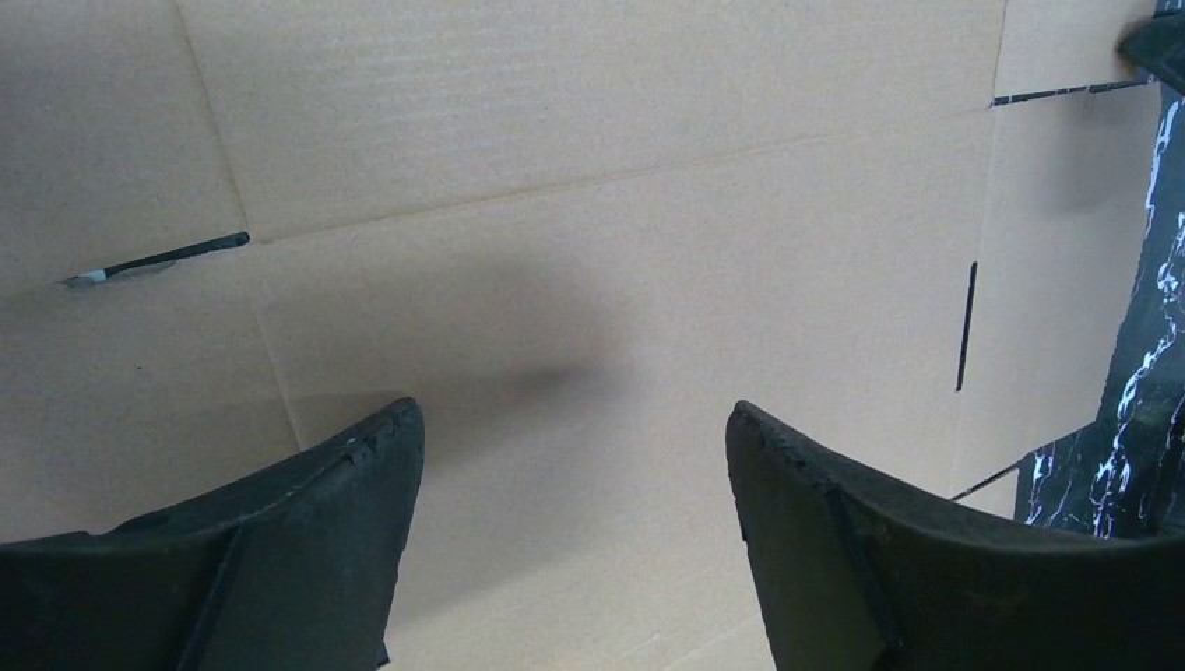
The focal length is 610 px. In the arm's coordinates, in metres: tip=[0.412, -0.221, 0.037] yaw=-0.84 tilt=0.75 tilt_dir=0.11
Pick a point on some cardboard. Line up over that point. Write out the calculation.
Cardboard: pixel (1064, 35)
Where the gripper would land: (540, 390)
Offset right in the picture ≈ 0.224 m
Offset up in the picture ≈ 0.109 m
Picture right, in the arm's axes = (cos(yaw), sin(yaw)) = (cos(-0.84), sin(-0.84)) = (0.667, -0.745)
Picture up, in the arm's axes = (-sin(yaw), cos(yaw)) = (0.745, 0.667)
Move = offset right * picture right + offset up * picture up = 0.224 * (0.667, -0.745) + 0.109 * (0.745, 0.667) = (0.231, -0.094) m
Goal = tip + move = (0.412, -0.221) + (0.231, -0.094) = (0.643, -0.315) m
Distance to move = sqrt(0.231^2 + (-0.094)^2) = 0.249 m
Lined up already (within 0.02 m)? 0.249 >= 0.02, so no
